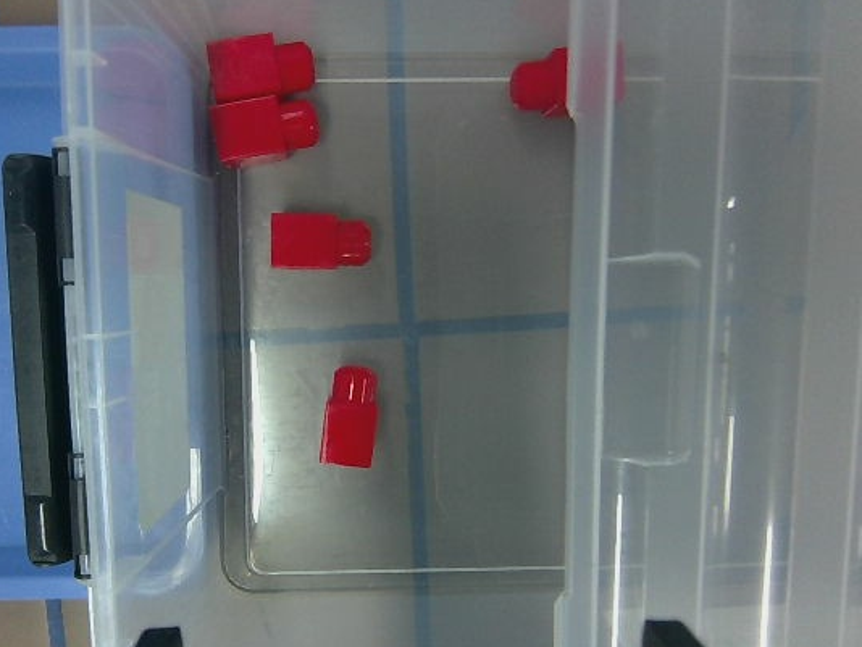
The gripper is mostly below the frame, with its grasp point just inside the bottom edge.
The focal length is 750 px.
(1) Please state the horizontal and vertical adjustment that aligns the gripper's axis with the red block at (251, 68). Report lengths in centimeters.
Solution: Go 6.9 centimeters to the left and 19.4 centimeters up.
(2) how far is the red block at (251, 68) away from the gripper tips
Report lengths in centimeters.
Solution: That's about 34.4 centimeters.
